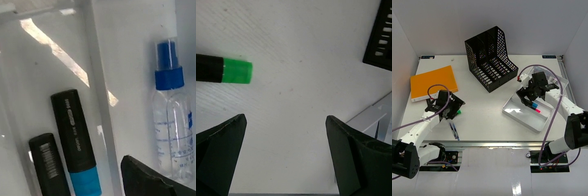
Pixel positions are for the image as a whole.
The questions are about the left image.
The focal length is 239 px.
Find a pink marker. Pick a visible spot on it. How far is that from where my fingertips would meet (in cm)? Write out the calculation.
Where the fingertips would meet: at (55, 160), depth ~ 14.9 cm
Pink marker: at (53, 194), depth ~ 21.8 cm
Ahead = object depth - fingertip depth = 21.8 - 14.9 = 6.9 cm
Right of the fingertips ~ -0.5 cm
Down from the fingertips ~ 3.9 cm
Straight-line distance = sqrt(ahead**2 + right**2 + down**2) = sqrt(6.9**2 + (-0.5)**2 + 3.9**2) = 7.9 cm
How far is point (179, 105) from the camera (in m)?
0.201
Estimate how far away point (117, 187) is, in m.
0.238
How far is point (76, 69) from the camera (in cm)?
20.6
